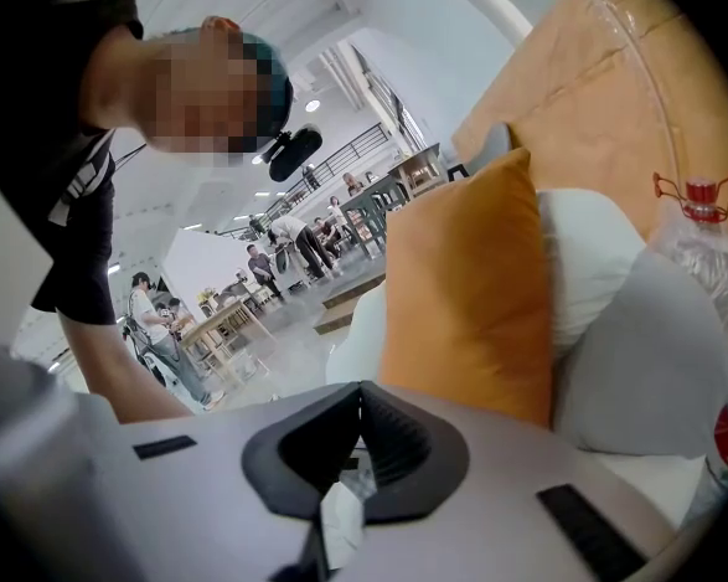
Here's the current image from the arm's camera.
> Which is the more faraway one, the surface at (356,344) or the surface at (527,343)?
surface at (356,344)
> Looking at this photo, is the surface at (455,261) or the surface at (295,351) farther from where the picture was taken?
surface at (295,351)
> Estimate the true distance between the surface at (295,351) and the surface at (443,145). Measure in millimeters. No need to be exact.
2912
